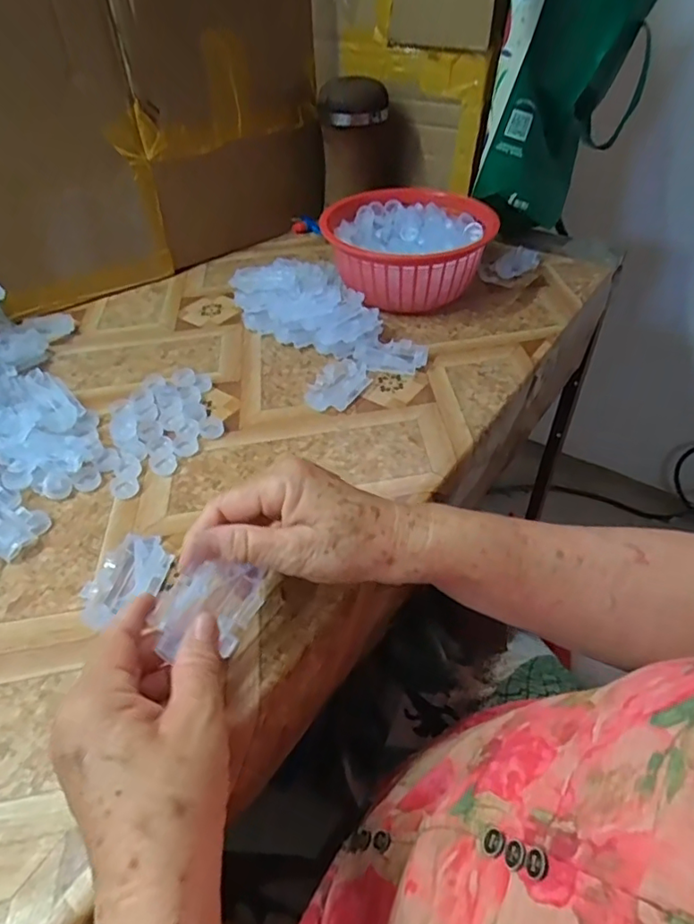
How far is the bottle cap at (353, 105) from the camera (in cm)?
76.3
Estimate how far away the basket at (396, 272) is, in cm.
67.4
